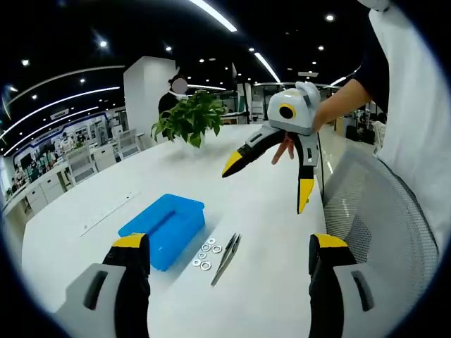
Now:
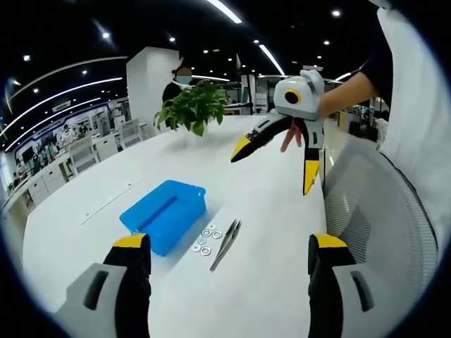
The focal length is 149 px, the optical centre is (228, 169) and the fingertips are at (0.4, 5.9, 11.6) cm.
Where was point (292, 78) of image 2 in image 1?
[287, 91]
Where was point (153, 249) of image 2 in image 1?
[153, 264]
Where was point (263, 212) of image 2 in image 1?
[262, 224]
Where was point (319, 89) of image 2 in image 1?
[315, 102]
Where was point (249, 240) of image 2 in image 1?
[248, 253]
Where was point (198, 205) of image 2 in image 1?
[197, 219]
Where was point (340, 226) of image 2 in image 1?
[341, 235]
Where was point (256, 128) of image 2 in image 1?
[248, 142]
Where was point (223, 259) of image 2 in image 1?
[224, 274]
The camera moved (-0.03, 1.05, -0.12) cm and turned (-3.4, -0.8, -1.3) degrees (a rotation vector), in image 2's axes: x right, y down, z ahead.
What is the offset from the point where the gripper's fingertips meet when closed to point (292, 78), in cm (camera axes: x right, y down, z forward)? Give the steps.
In image 1: (287, 91)
Lens distortion: too large to triangulate
Depth ≈ 19.1 cm
Right of the camera ≈ 10.2 cm
Down from the camera ≈ -14.7 cm
From the fingertips = (right, down, depth) − fingertips = (10.2, -14.7, 19.1) − (0.4, 5.9, 11.6) = (9.8, -20.6, 7.5) cm
Between the fingers? no
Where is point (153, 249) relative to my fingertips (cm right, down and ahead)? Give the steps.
In image 1: (153, 264)
Lens distortion: too large to triangulate
Depth ≈ 19.6 cm
Right of the camera ≈ -12.2 cm
Down from the camera ≈ 13.1 cm
From the fingertips = (right, down, depth) − fingertips = (-12.2, 13.1, 19.6) − (0.4, 5.9, 11.6) = (-12.6, 7.2, 8.0) cm
Between the fingers? no
